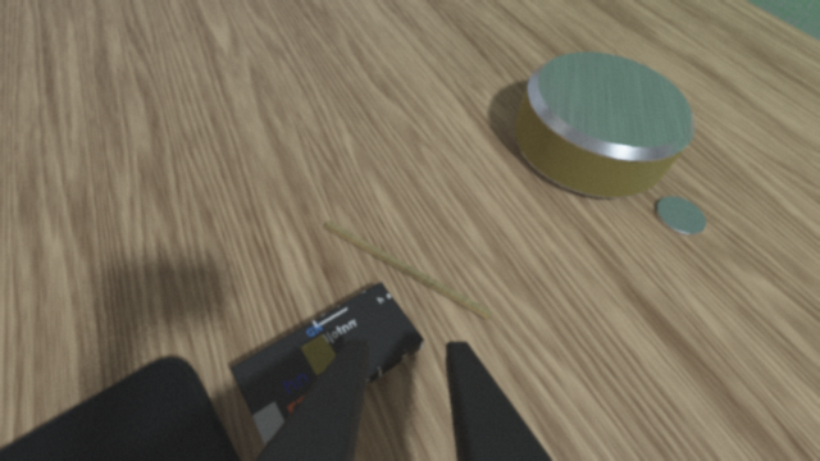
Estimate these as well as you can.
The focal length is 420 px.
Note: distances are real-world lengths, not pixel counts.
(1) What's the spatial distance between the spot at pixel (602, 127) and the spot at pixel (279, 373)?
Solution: 17.5 centimetres
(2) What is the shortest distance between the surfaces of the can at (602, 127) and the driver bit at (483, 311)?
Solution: 8.3 centimetres
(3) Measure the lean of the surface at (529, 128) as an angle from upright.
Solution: 0°
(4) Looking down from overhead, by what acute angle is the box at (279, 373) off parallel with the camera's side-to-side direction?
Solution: 35°
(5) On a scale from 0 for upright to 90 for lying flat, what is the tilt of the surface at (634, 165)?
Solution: 2°
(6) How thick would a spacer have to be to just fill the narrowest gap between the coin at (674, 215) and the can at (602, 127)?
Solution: 0.7 centimetres
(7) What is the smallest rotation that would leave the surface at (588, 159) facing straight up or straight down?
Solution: 90°
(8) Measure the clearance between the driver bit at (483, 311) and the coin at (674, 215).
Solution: 10.6 centimetres
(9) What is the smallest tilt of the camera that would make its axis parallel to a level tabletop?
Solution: 54°
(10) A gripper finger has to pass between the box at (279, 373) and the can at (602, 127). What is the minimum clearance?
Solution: 10.7 centimetres
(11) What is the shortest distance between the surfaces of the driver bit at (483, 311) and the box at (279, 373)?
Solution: 1.3 centimetres
